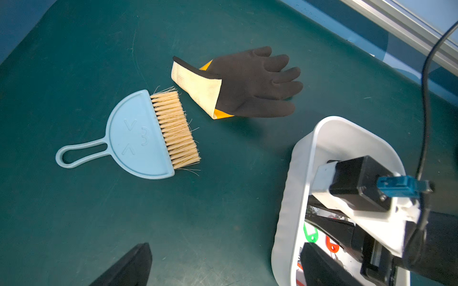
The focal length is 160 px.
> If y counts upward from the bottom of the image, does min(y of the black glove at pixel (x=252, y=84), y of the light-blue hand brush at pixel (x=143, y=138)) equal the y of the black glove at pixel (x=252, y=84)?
no
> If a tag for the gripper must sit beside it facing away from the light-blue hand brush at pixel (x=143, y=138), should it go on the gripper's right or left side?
right
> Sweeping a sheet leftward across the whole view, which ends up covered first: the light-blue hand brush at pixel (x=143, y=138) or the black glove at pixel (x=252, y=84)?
the black glove
